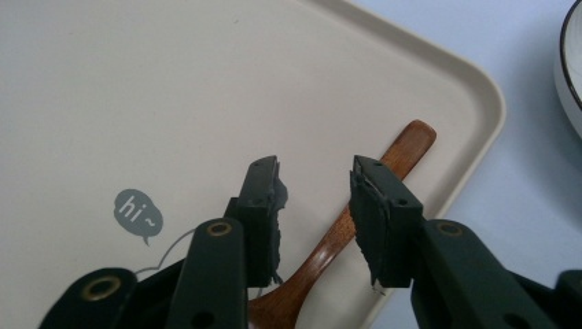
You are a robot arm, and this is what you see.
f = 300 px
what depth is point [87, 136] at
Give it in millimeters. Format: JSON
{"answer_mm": 174}

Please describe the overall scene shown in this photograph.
A dark robotic gripper with two jaws is positioned over a brown wooden spoon lying on a cream-coloured tray. The tray has rounded corners, bears a small grey speech bubble design, and rests on a pale bluish surface. Part of a white, dark-rimmed dish is visible at the right edge.

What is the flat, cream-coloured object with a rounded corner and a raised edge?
It is a tray.

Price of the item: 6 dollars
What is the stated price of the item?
The stated price of the item is 6 dollars.

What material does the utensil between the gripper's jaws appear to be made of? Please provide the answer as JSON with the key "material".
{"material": "wood"}

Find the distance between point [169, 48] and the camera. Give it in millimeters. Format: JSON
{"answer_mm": 202}

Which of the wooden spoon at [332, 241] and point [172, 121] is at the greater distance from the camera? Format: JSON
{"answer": "point [172, 121]"}

